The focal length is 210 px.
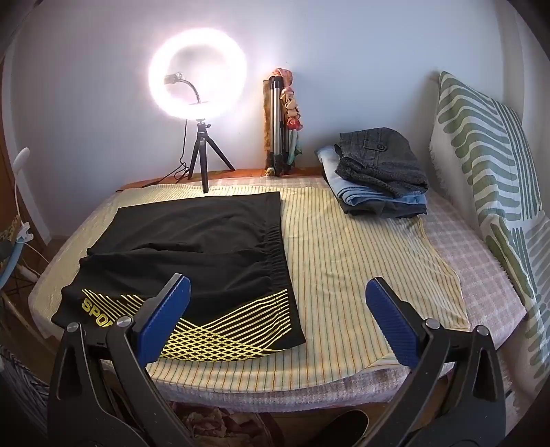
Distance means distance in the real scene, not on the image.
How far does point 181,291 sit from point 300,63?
0.661 metres

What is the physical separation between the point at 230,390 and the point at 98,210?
0.742 meters

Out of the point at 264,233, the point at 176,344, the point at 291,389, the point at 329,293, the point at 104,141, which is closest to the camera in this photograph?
the point at 291,389

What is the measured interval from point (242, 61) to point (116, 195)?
2.167 feet

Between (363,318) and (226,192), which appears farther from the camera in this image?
(226,192)

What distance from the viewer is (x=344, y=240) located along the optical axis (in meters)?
0.397

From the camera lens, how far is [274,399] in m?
0.184

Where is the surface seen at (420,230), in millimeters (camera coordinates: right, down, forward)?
(333, 26, 402)

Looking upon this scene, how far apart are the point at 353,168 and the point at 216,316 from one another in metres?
0.388

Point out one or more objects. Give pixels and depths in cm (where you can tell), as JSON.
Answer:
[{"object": "striped yellow sheet", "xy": [344, 248], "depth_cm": 38.1}, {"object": "ring light", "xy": [198, 74]}]

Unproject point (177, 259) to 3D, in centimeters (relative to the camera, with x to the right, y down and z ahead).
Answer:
(-17.6, 7.2, 35.3)

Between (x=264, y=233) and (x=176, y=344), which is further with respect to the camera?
(x=264, y=233)

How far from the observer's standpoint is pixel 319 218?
0.461 meters

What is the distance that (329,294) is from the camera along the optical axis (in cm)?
30.3

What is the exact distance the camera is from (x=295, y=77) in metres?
0.538

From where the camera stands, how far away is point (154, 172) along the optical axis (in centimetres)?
73.0

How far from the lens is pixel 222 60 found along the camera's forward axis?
1.503 feet

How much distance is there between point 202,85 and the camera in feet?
1.621
